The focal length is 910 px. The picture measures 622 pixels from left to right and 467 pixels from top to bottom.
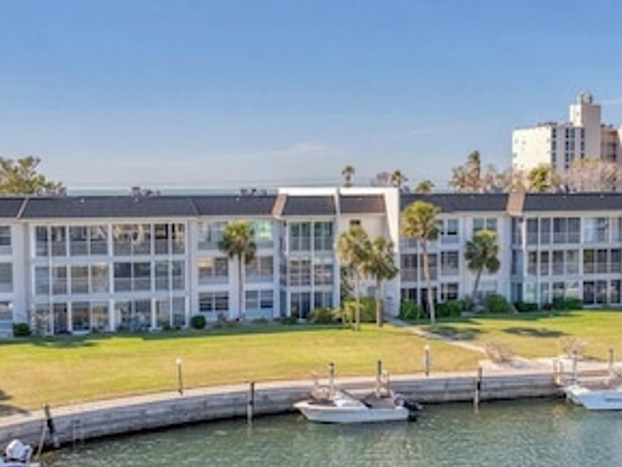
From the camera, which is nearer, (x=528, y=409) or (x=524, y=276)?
(x=528, y=409)

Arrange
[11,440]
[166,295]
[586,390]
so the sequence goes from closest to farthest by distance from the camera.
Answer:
[11,440], [586,390], [166,295]

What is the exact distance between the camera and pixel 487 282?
66011 mm

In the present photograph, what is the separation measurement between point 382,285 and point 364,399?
2228cm

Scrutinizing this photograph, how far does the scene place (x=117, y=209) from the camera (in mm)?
58407

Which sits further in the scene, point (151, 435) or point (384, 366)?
point (384, 366)

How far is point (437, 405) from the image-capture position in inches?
1697

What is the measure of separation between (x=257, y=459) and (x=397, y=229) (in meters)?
29.7

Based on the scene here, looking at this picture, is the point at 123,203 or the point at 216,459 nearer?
the point at 216,459

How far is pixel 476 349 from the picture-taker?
50631mm

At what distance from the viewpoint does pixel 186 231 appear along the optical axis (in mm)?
59660

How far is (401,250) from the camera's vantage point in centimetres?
6262

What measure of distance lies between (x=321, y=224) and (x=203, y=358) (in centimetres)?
1711

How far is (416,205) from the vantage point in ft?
192

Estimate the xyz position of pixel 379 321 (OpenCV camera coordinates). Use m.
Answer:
(4.47, 5.72, 58.33)

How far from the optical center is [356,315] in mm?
57806

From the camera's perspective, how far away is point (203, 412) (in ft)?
130

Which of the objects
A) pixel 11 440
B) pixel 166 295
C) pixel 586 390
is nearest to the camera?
pixel 11 440

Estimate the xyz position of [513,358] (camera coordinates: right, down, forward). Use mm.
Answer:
(10858, 6703, 48072)

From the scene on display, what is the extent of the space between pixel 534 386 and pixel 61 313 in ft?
96.2

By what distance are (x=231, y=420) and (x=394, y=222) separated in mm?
25918

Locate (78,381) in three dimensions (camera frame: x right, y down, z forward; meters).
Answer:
(-10.75, 6.90, 42.22)

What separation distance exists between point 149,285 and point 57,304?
227 inches
